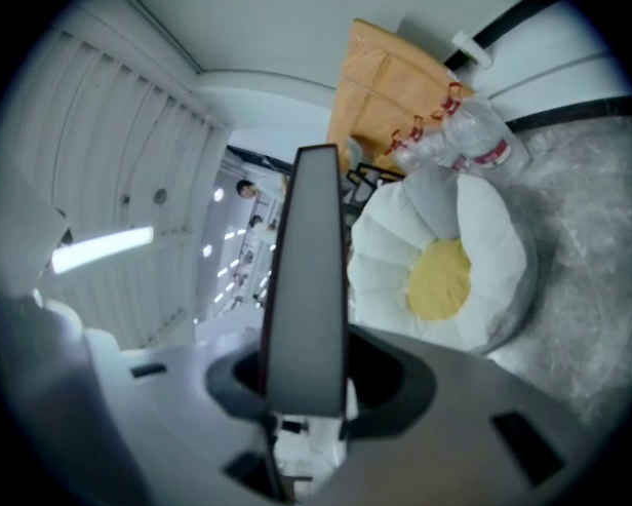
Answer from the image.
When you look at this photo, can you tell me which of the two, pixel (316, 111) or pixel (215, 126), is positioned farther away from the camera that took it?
pixel (215, 126)
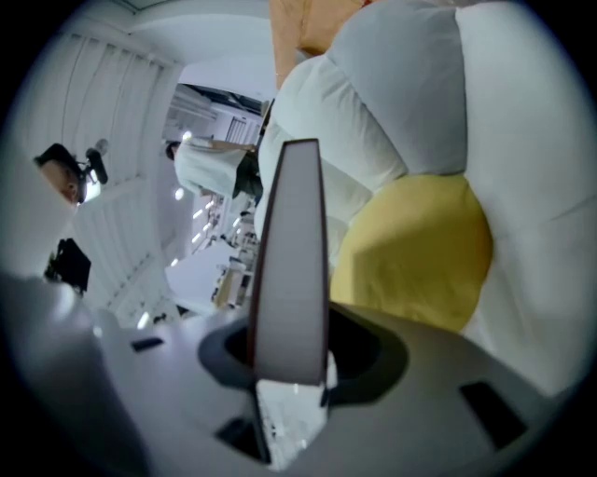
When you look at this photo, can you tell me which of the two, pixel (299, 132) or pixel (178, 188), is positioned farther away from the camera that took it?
pixel (178, 188)
